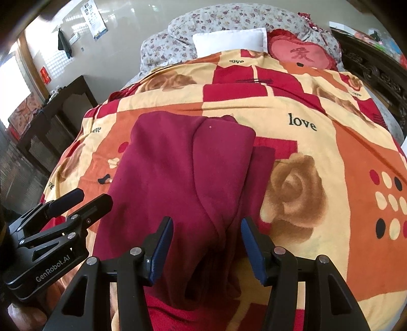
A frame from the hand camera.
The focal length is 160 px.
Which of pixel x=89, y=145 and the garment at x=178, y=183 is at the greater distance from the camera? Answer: pixel x=89, y=145
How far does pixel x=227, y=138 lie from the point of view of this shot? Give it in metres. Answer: 0.18 metres
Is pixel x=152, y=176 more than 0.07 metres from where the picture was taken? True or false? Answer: true
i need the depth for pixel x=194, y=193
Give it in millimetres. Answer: 154 millimetres
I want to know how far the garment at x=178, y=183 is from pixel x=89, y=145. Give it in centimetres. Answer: 35 centimetres
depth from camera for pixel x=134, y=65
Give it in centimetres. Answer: 104 centimetres
